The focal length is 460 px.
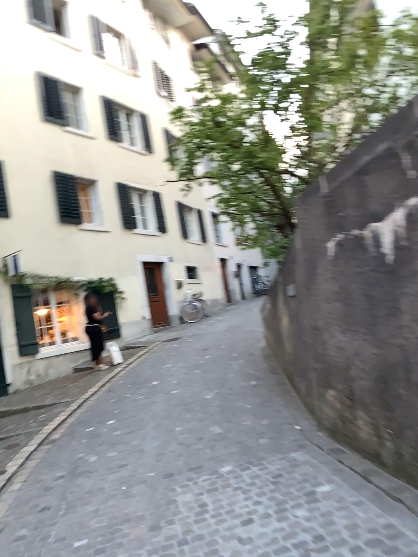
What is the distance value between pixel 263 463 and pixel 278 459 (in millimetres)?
131

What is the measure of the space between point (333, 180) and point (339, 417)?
1.91 m

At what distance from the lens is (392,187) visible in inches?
114

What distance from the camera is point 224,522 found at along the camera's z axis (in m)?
2.89

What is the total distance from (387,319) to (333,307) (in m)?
0.81

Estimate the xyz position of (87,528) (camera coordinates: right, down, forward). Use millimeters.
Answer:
(-822, 1743, 3152)

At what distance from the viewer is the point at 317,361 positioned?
421 cm

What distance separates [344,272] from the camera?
142 inches

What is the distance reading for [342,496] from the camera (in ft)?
9.62

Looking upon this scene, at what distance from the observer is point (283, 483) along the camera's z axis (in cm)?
328

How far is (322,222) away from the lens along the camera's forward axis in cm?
394

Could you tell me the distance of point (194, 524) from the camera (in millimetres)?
2943

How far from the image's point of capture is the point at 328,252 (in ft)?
12.7

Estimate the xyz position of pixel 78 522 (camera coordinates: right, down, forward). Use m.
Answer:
(-0.92, 1.77, 3.28)

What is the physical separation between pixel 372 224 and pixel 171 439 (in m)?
2.99

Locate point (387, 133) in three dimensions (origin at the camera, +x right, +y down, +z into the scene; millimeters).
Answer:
(1136, -885, 2934)
